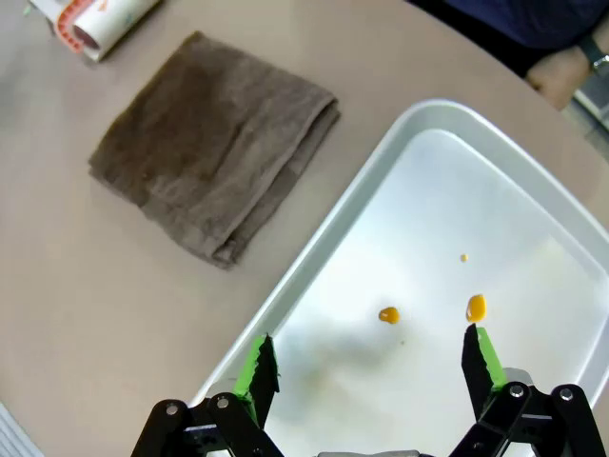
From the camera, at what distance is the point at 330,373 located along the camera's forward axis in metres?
0.237

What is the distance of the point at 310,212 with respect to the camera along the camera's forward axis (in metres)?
0.256

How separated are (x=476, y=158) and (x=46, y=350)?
41.1 cm

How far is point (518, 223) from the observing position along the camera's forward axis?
25.2 cm

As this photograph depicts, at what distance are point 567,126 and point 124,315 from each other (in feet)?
1.476

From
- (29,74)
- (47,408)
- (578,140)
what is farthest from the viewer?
(29,74)

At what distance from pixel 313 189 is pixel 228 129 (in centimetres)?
8.0

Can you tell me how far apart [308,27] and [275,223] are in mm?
191

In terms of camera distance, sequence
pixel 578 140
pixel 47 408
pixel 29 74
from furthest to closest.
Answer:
pixel 29 74, pixel 578 140, pixel 47 408

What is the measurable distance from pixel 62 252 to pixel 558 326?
43.8cm

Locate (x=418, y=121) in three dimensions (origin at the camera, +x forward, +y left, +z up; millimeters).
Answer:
(252, -93, 92)

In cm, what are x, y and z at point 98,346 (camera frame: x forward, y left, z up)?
(24.2, 16.4, -8.8)

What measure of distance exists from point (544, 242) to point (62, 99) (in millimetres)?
482

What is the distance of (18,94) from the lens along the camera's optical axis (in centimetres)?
28.6

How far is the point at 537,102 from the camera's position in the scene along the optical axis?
0.271 meters

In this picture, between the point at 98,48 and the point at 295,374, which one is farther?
the point at 98,48

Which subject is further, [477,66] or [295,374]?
[477,66]

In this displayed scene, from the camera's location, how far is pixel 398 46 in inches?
11.03

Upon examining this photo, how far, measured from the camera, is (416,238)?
0.251 metres

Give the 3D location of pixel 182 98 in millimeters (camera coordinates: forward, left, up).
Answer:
(261, 97, 116)

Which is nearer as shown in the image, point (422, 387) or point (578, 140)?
point (422, 387)

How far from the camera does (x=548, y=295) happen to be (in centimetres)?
24.1

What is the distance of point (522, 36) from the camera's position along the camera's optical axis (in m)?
0.288
